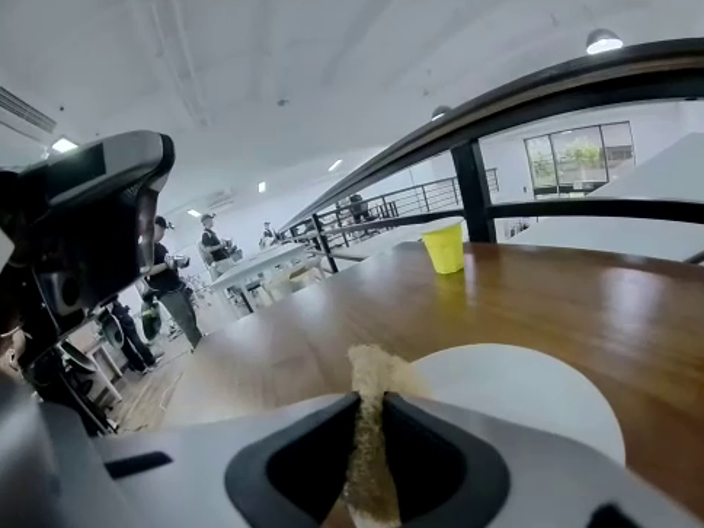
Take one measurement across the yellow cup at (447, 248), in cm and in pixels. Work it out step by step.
Real span: about 5.7 cm
Endpoints: (427, 250), (463, 247)
Apparent span = sqrt((463 - 427)^2 + (250 - 247)^2) = 36 px
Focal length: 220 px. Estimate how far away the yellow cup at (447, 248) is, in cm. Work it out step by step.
Depth = focal length * real span / apparent span = 220 * 5.7 / 36 = 34.8 cm
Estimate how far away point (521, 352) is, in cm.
13.9
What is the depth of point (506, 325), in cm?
18.7
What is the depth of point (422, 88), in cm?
350.2
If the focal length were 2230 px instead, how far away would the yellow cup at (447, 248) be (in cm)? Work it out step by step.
Depth = focal length * real span / apparent span = 2230 * 5.7 / 36 = 353.1 cm
